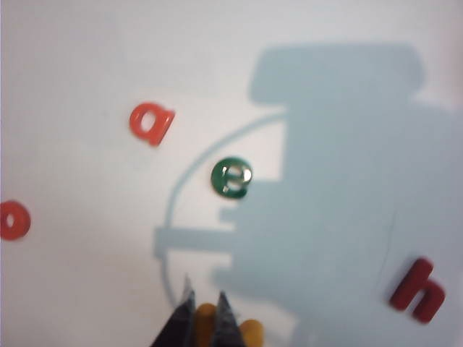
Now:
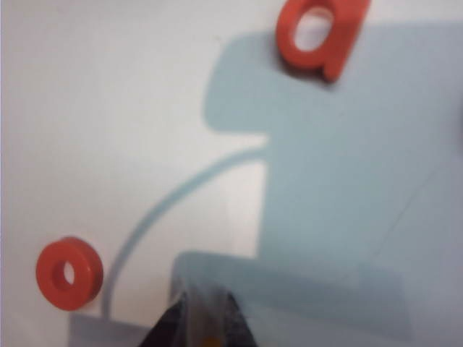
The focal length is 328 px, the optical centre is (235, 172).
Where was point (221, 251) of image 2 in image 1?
[95, 217]
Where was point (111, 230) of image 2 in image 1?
[37, 199]
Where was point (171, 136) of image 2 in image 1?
[75, 155]
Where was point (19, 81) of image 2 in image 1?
out of view
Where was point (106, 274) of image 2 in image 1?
[32, 223]
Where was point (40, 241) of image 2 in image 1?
out of view
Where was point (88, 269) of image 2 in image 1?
[22, 219]
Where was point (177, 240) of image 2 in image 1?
[73, 209]
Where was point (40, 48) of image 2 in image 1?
[5, 93]
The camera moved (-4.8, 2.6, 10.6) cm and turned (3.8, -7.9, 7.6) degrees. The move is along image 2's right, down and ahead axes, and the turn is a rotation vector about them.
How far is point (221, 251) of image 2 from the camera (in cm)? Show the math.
In image 1: (95, 217)
Lens distortion: small
Corrected for the turn = (95, 217) rotated by (-3.8, 7.9, -7.6) degrees = (152, 251)
Parallax in x = 152 - 221 = -69 px
Pixels from centre = 152 - 235 = -83 px
Depth = (focal length × move right - pixels from centre × move ahead) / parallax = (328 × (-4.8) - (-83) × 10.6) / (-69) = (-1574.4 - (-879.8)) / (-69) = -694.6 / (-69) = 10.1 cm
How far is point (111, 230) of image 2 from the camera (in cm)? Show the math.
In image 1: (37, 199)
Lens distortion: small
Corrected for the turn = (37, 199) rotated by (-3.8, 7.9, -7.6) degrees = (99, 240)
Parallax in x = 99 - 111 = -12 px
Pixels from centre = 99 - 235 = -136 px
Depth = (focal length × move right - pixels from centre × move ahead) / parallax = (328 × (-4.8) - (-136) × 10.6) / (-12) = (-1574.4 - (-1441.6)) / (-12) = -132.8 / (-12) = 11.1 cm
